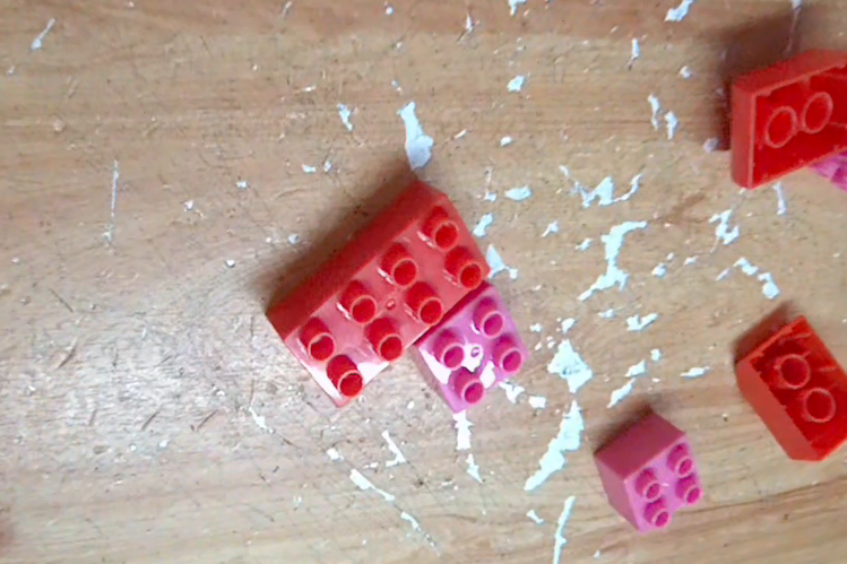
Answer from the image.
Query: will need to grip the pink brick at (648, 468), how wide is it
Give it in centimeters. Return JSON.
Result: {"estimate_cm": 3.7}
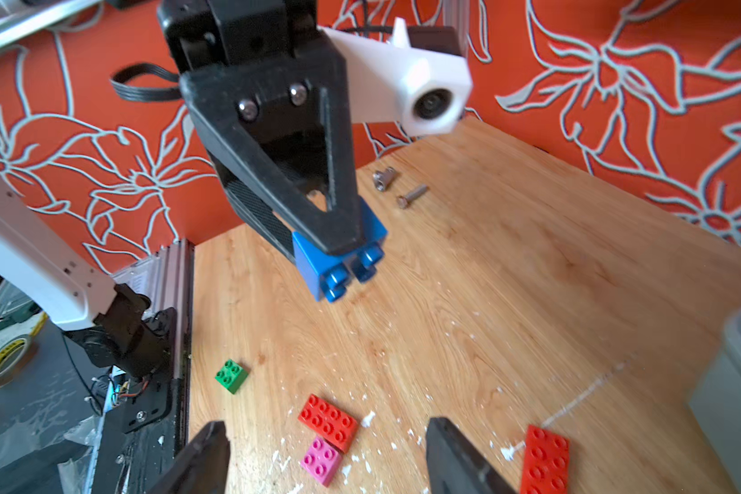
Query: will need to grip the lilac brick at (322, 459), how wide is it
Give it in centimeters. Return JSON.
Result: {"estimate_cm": 3.5}
